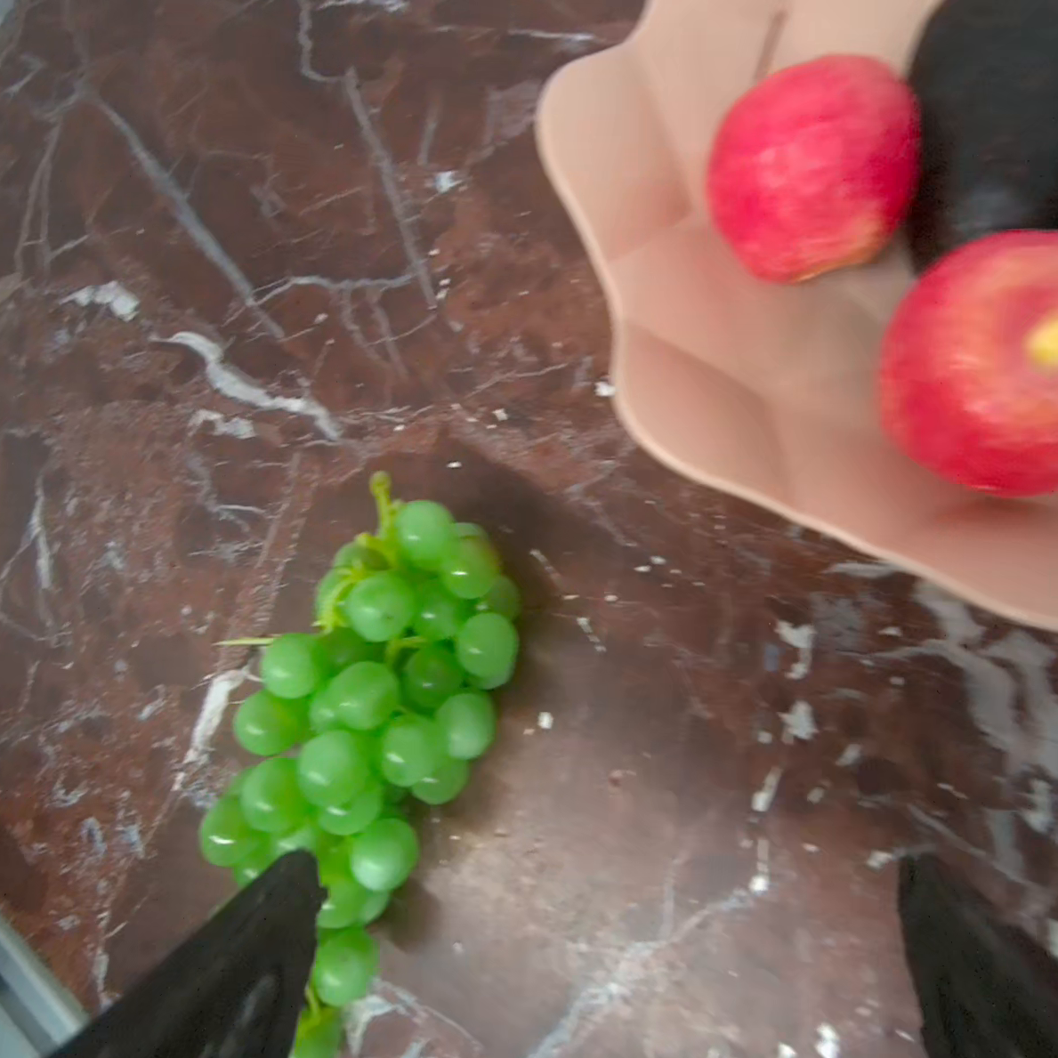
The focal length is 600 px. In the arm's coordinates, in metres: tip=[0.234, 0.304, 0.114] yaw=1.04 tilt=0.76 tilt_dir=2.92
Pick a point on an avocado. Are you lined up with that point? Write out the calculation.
Avocado: at (1022, 72)
Spot straight below the gripper: (684, 787)
Error right in the image ≈ 0.100 m
Error up in the image ≈ 0.169 m
Image right, in the arm's axes = (cos(yaw), sin(yaw)) = (cos(1.04), sin(1.04)) = (0.506, 0.862)
Image up, in the arm's axes = (-sin(yaw), cos(yaw)) = (-0.862, 0.506)
Move = error right × image right + error up × image up = 0.100 × (0.506, 0.862) + 0.169 × (-0.862, 0.506) = (-0.095, 0.172) m
New position = tip + move = (0.234, 0.304) + (-0.095, 0.172) = (0.139, 0.476) m
Length of the move = √((-0.095)² + 0.172²) = 0.196 m
Lined up (within 0.02 m)? 0.196 ≥ 0.02, so no
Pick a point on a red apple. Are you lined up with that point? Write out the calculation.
Red apple: at (1028, 343)
Spot straight below the gripper: (684, 787)
Error right in the image ≈ 0.086 m
Error up in the image ≈ 0.094 m
Image right, in the arm's axes = (cos(yaw), sin(yaw)) = (cos(1.04), sin(1.04)) = (0.506, 0.862)
Image up, in the arm's axes = (-sin(yaw), cos(yaw)) = (-0.862, 0.506)
Move = error right × image right + error up × image up = 0.086 × (0.506, 0.862) + 0.094 × (-0.862, 0.506) = (-0.038, 0.122) m
New position = tip + move = (0.234, 0.304) + (-0.038, 0.122) = (0.196, 0.426) m
Length of the move = √((-0.038)² + 0.122²) = 0.128 m
Lined up (within 0.02 m)? 0.128 ≥ 0.02, so no
